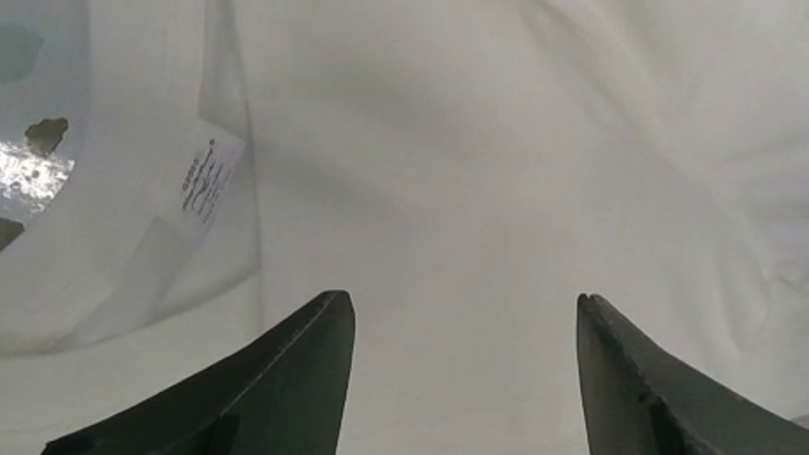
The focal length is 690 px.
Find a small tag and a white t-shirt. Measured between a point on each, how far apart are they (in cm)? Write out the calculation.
Small tag: pixel (217, 151), depth: about 20.2 cm
White t-shirt: pixel (533, 92), depth: about 23.0 cm
Difference across the image: about 9.7 cm
Depth difference = 23.0 - 20.2 = 2.8 cm
Straight-line distance = sqrt(difference across the image^2 + depth difference^2) = sqrt(9.7^2 + 2.8^2) = 10.1 cm
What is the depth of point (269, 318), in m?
0.219
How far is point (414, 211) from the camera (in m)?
0.226
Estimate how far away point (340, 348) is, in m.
0.135
